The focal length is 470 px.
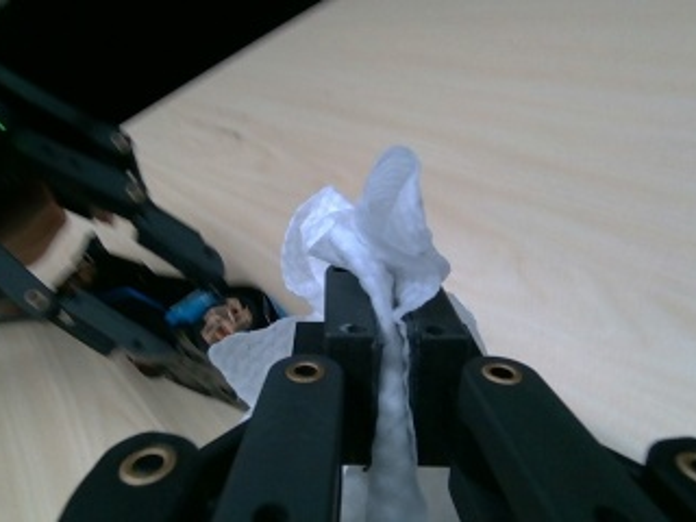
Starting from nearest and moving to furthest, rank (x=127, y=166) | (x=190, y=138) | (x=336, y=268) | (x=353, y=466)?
(x=353, y=466) → (x=336, y=268) → (x=127, y=166) → (x=190, y=138)

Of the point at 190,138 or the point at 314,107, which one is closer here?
the point at 314,107

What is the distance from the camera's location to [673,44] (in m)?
0.308

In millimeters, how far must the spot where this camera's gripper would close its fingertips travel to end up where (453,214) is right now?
154

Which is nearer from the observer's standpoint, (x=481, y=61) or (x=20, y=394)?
(x=20, y=394)

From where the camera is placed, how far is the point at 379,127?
34.4 cm

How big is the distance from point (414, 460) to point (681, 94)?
287 mm

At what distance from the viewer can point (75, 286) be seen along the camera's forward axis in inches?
6.49

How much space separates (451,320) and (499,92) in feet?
0.960

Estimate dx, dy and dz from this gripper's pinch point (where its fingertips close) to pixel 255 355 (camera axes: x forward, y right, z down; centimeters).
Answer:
(0.4, -2.7, 1.7)

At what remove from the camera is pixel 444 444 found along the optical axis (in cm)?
7.9

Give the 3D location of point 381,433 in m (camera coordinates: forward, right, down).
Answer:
(0.081, 0.006, 0.029)

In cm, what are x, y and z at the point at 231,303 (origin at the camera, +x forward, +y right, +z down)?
(16.6, -4.1, 1.5)

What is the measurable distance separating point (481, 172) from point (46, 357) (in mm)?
273

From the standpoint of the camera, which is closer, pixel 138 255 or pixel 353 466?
pixel 353 466

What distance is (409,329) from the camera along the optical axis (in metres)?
0.083

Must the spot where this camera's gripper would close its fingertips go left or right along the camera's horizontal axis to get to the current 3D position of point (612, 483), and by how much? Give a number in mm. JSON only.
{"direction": "right", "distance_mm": 23}

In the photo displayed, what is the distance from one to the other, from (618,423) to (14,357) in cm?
31.2

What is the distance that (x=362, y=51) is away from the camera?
468mm

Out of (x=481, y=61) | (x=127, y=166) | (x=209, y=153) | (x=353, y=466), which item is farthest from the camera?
(x=209, y=153)

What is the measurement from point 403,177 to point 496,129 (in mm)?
221

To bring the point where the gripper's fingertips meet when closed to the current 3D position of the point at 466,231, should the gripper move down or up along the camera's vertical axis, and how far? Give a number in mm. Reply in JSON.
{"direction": "up", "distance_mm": 21}

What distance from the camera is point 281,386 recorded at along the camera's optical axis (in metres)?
0.066

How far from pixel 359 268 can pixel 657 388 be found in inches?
5.02

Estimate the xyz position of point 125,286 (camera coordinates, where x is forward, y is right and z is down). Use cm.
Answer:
(18.1, -8.7, 1.0)

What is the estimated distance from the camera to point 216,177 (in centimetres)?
36.5

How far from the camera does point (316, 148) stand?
349 mm
